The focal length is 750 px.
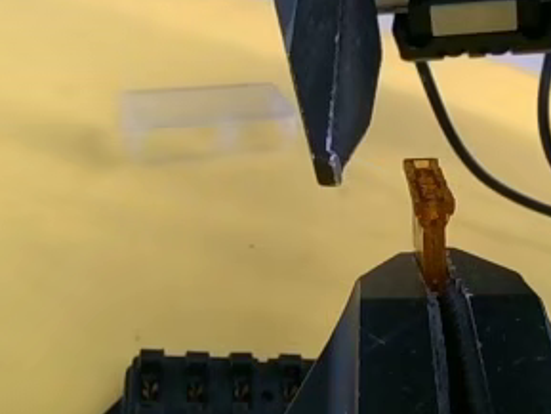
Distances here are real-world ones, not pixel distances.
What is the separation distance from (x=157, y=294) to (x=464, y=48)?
0.171 meters

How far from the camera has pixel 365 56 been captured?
0.464 feet

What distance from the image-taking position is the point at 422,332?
0.071m

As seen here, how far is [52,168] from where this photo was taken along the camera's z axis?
0.353 meters

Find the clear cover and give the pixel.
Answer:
[206,117]

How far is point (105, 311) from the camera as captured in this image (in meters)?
0.291

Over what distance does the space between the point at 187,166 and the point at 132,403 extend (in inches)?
6.30

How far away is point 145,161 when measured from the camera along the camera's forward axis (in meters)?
0.366

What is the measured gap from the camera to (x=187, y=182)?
359 millimetres

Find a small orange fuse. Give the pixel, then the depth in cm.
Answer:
[426, 222], 9.3 cm

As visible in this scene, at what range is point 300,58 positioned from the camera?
12.8 cm

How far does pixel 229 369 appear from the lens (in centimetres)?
24.1

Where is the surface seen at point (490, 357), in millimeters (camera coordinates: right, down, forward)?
(20, 14, 68)

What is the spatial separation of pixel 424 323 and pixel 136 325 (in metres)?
0.228

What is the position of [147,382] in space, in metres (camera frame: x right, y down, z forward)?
(-0.039, 0.054, 0.235)

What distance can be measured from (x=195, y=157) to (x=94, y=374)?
5.36 inches
